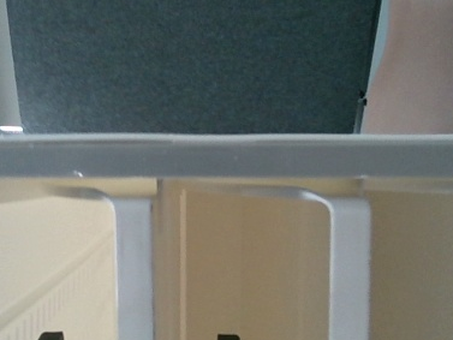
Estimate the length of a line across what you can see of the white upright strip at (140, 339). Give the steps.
Real size ~ 1.1 cm
Endpoints: (119, 339), (152, 339)
Size in pixels = 152 - 119 = 33 px
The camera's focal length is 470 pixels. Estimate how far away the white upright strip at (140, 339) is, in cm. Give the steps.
Distance from the camera = focal length * real size / size in pixels = 470 * 1.1 / 33 = 15.7 cm
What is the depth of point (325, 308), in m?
0.17
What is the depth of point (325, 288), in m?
0.16
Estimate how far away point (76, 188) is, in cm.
15.2
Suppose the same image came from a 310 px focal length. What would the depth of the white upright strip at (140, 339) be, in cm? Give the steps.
Distance from the camera = focal length * real size / size in pixels = 310 * 1.1 / 33 = 10.3 cm
